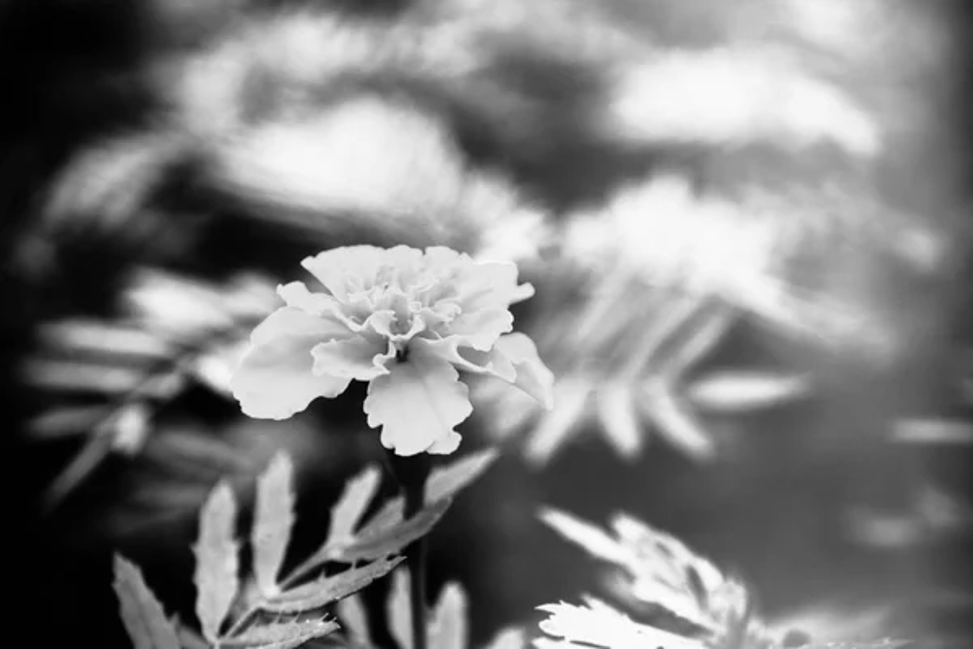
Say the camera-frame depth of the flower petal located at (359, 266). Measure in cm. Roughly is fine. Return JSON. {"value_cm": 21}
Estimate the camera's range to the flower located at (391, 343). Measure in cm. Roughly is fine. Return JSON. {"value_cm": 20}
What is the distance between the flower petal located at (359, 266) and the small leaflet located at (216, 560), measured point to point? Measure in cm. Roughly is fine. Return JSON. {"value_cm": 5}
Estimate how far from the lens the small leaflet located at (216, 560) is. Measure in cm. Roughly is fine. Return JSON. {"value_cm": 22}
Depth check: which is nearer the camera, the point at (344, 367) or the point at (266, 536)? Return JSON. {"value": "point at (344, 367)"}
